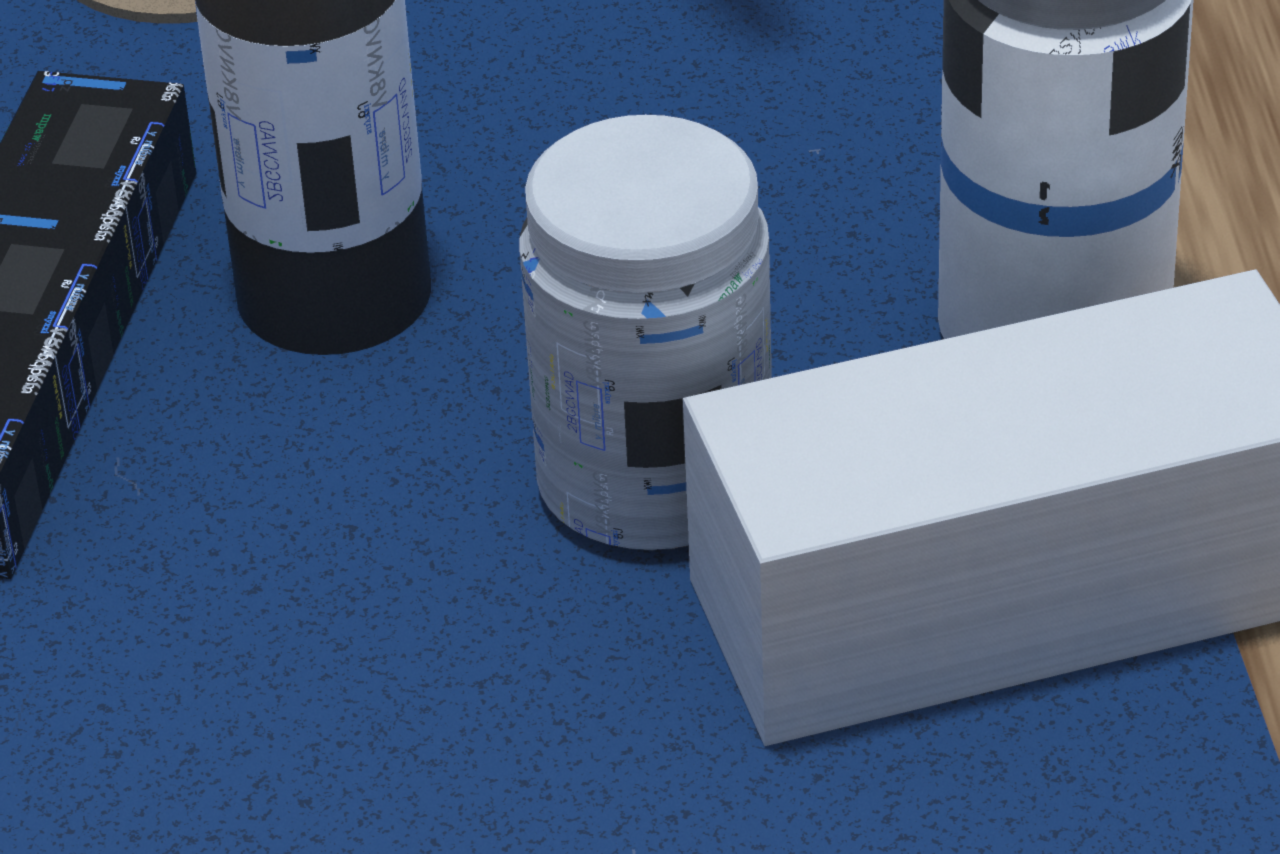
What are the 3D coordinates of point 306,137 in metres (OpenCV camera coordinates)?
(-0.096, -0.083, 1.124)

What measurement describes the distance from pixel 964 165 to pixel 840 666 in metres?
0.16

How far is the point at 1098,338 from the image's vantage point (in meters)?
1.06

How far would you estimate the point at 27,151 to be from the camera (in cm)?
119.9

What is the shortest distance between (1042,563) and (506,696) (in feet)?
0.50

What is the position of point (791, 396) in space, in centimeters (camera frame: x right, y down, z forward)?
(4.1, -0.8, 105.1)

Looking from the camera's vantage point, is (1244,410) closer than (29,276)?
Yes

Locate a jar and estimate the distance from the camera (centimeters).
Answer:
(637, 314), 104.4 centimeters

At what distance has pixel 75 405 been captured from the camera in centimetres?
115.0

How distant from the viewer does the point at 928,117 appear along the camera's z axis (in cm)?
125.6

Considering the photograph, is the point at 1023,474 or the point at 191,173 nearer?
the point at 1023,474

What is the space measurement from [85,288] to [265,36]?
0.335ft

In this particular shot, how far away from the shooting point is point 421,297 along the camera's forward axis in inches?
46.78

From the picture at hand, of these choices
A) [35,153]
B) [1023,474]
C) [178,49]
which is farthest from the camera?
[178,49]

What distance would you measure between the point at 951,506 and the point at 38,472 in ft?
0.91

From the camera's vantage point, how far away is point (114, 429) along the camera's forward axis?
1.16 metres

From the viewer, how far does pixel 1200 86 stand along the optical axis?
1.26m

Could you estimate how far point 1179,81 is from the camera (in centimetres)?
109.1
